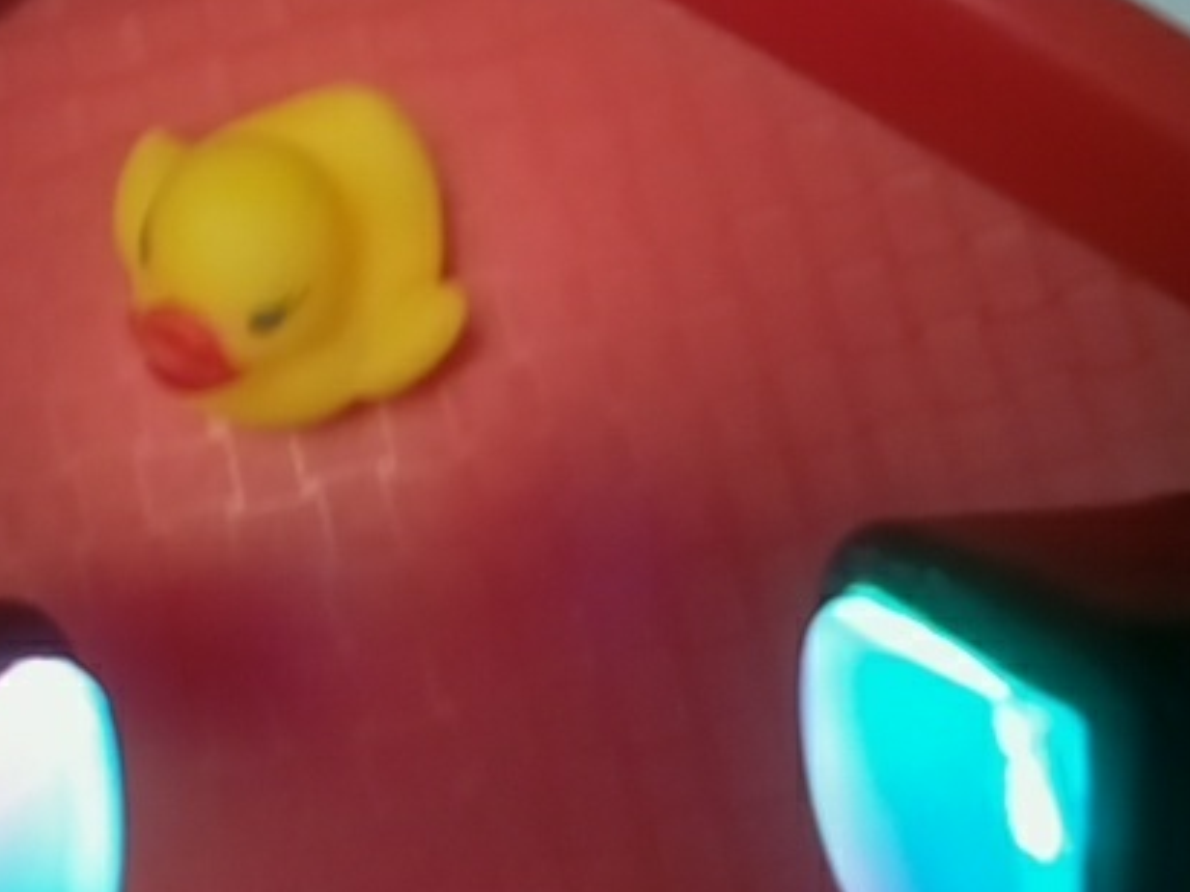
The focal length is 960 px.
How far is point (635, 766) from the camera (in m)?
0.094
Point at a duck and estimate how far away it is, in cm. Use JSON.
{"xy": [282, 244], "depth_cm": 7.6}
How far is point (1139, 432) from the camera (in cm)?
9.7
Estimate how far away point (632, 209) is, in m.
0.101
